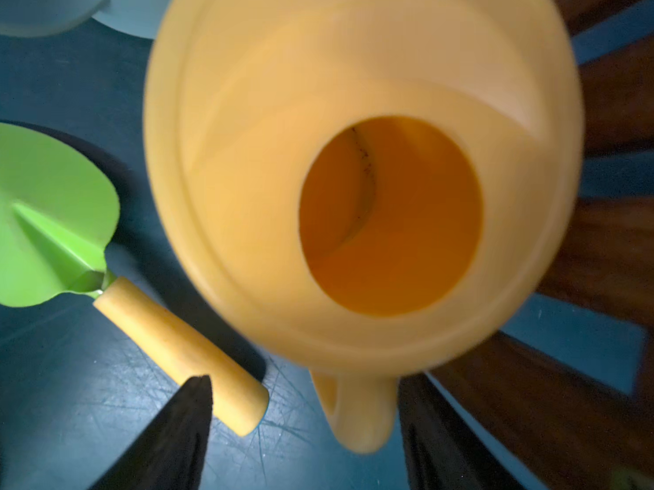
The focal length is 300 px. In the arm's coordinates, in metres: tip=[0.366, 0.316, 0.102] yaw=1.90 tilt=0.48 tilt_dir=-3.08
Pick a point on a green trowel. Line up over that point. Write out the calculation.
Green trowel: at (27, 206)
Where the gripper would land: (279, 322)
Offset right in the picture ≈ -0.121 m
Offset up in the picture ≈ 0.061 m
Picture right, in the arm's axes = (cos(yaw), sin(yaw)) = (cos(1.90), sin(1.90)) = (-0.323, 0.946)
Picture up, in the arm's axes = (-sin(yaw), cos(yaw)) = (-0.946, -0.323)
Move = offset right × picture right + offset up × picture up = -0.121 × (-0.323, 0.946) + 0.061 × (-0.946, -0.323) = (-0.019, -0.134) m
Goal = tip + move = (0.366, 0.316) + (-0.019, -0.134) = (0.347, 0.182) m
Length of the move = √((-0.019)² + (-0.134)²) = 0.135 m
Already lined up (within 0.02 m)? 0.135 ≥ 0.02, so no
